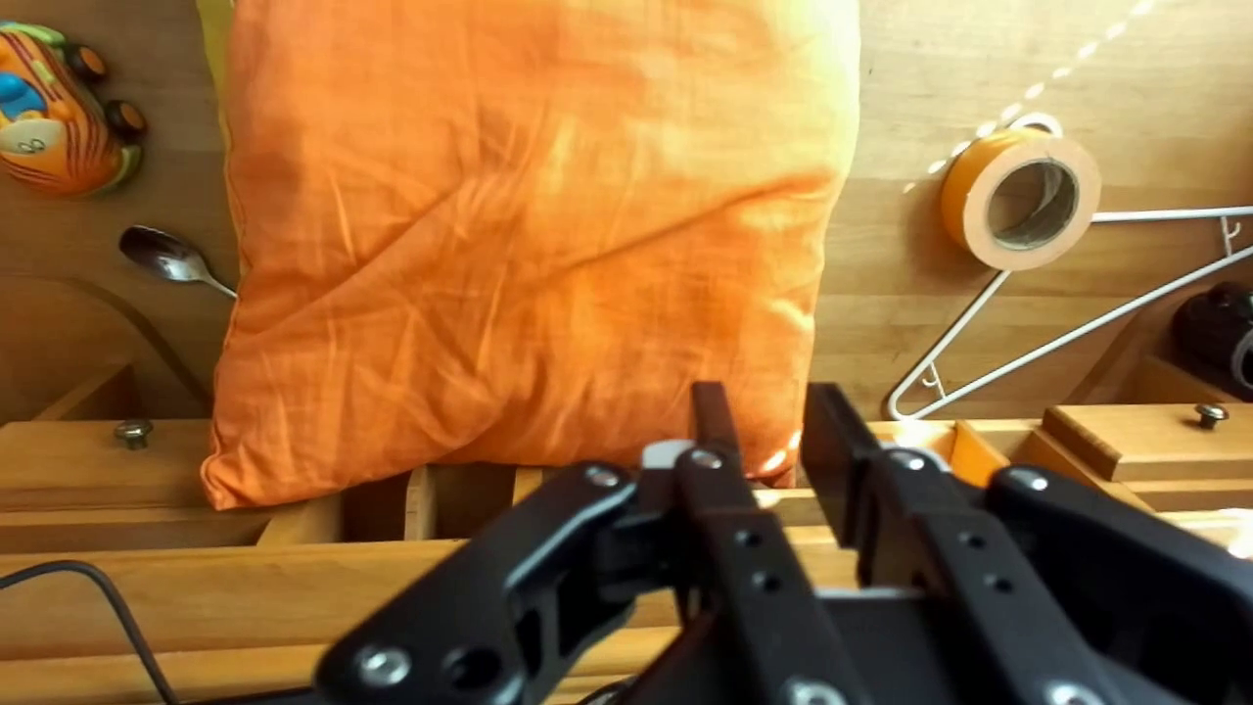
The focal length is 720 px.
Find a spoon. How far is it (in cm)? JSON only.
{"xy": [161, 253], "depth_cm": 58.9}
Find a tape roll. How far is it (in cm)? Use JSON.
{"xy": [1022, 202], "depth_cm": 66.6}
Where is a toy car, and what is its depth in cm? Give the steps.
Location: (55, 112)
Opposite edges: (73, 43), (73, 195)
Span in pixels = 195 - 43 = 152 px
Real span ≈ 10.9 cm
Depth = focal length · real span / span in pixels = 720 · 10.9 / 152 = 51.6 cm
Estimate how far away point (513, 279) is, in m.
0.386
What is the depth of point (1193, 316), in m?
0.701
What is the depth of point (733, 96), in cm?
39.1
